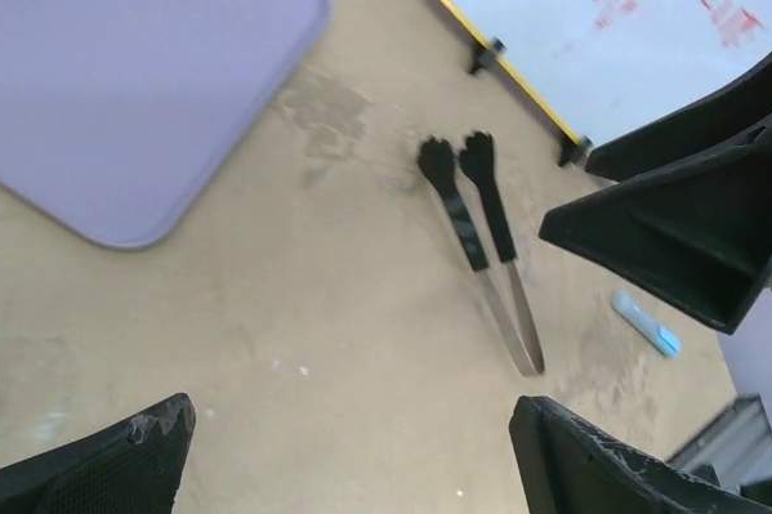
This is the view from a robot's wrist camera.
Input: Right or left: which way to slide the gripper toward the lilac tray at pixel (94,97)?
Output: left
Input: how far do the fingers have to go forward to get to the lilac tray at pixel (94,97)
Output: about 25 cm
